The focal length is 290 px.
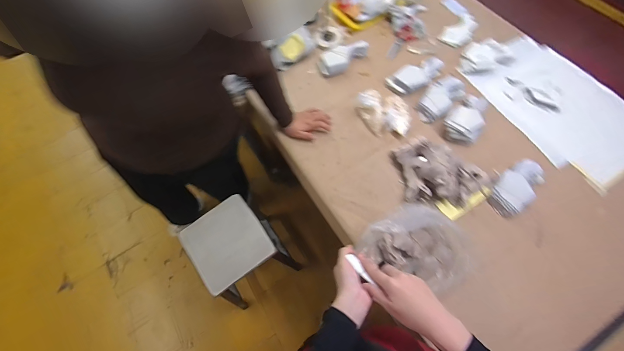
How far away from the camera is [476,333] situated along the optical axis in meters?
0.69

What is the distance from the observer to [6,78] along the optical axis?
6.097 feet

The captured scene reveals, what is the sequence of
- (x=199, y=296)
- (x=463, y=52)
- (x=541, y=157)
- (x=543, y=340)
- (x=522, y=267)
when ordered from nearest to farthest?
(x=543, y=340) < (x=522, y=267) < (x=541, y=157) < (x=463, y=52) < (x=199, y=296)

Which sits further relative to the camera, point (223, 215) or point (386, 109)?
point (223, 215)

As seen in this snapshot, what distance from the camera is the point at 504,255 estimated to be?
75.3cm

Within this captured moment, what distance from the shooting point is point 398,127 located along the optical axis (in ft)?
2.91

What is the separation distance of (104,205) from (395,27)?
174.8 centimetres

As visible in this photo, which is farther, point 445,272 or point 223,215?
point 223,215

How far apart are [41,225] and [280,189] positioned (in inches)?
50.61

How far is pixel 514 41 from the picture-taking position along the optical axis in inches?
40.94

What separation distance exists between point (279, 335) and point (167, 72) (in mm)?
1194

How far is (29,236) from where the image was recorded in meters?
1.49

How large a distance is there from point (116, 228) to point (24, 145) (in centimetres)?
85.5

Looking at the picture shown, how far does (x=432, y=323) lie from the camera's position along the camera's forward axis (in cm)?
42.7

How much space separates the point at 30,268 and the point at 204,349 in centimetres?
94.6

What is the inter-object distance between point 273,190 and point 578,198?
1200 millimetres

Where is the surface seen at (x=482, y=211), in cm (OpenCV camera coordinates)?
(46.4, 9.7, 78.8)

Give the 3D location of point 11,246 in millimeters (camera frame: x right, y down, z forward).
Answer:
(-1505, 353, 1453)

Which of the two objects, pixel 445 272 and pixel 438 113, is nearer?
pixel 445 272

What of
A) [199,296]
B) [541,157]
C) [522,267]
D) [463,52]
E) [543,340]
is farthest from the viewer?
[199,296]

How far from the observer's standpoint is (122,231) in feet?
5.08

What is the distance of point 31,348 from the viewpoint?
4.140 feet

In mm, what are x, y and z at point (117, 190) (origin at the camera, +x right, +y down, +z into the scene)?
(-1136, 88, 1694)
